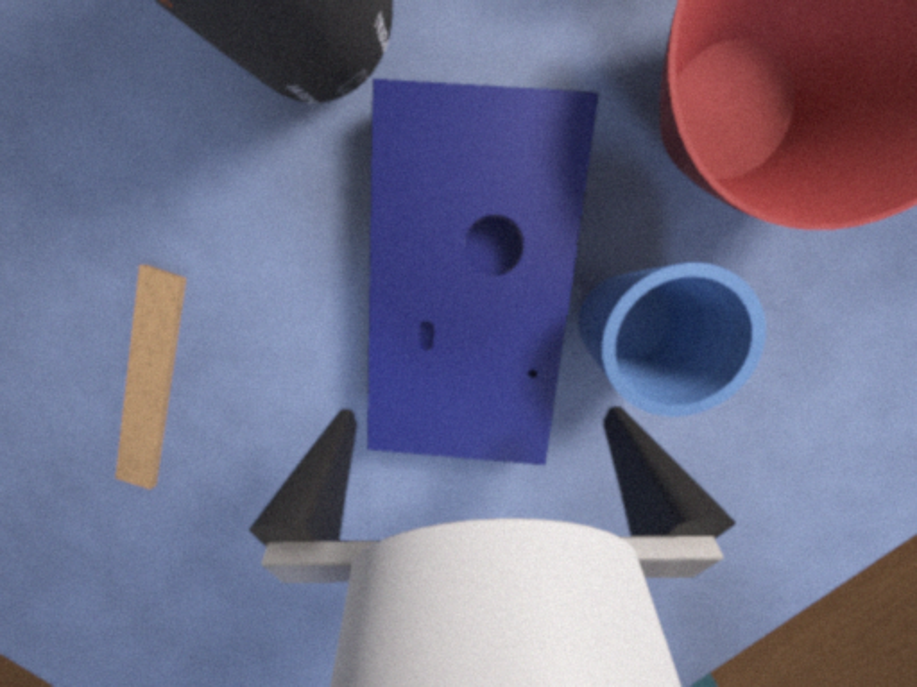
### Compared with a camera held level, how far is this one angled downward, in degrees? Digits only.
77

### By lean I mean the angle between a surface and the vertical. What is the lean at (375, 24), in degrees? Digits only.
3

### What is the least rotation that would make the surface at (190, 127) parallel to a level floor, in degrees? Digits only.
0

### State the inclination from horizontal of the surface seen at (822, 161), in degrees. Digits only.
64

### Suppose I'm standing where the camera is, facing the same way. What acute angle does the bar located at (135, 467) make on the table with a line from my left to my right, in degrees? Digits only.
72

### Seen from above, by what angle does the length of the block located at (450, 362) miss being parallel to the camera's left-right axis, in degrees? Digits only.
86

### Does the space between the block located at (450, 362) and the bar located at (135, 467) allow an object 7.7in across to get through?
No.

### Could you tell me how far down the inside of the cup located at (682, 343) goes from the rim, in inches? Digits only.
2.0

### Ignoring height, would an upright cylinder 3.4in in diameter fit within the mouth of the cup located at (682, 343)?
No.

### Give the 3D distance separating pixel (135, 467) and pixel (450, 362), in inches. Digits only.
8.5

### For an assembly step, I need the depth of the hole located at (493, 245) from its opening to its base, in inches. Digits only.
0.5

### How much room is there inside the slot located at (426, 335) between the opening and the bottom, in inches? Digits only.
0.2

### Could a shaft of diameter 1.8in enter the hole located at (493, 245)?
No.

